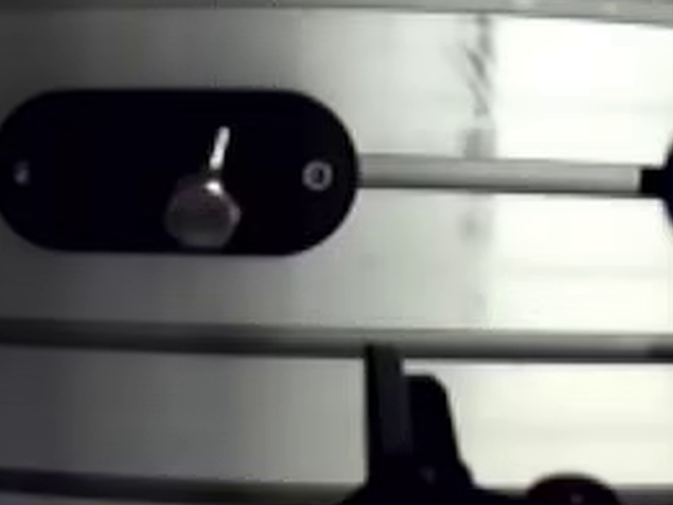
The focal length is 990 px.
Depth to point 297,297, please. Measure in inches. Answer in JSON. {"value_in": 11}
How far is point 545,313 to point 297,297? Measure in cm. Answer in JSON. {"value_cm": 7}
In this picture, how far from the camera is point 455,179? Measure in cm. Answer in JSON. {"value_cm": 28}
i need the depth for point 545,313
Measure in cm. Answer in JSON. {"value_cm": 28}
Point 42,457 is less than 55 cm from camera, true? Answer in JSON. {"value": true}
